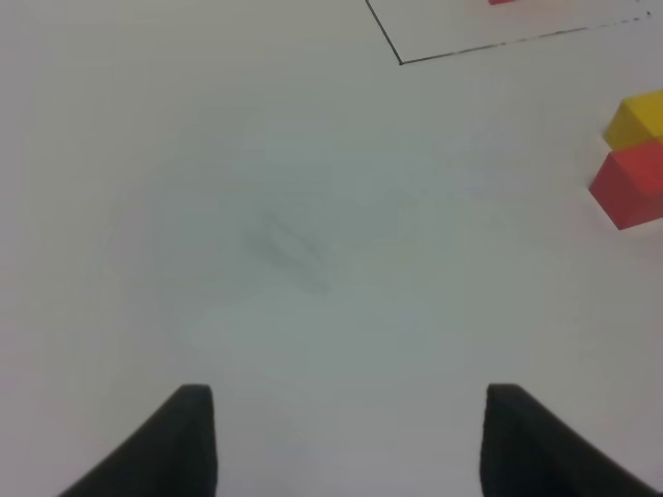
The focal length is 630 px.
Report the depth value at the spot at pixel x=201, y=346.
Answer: The depth is 14.9 inches.
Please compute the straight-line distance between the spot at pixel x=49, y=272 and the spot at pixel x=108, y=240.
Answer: About 1.6 inches.
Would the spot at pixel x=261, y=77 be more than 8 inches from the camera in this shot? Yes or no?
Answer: Yes
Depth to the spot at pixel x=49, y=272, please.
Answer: Somewhere near 16.0 inches.
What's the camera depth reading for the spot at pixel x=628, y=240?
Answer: The spot at pixel x=628, y=240 sits about 17.1 inches away.
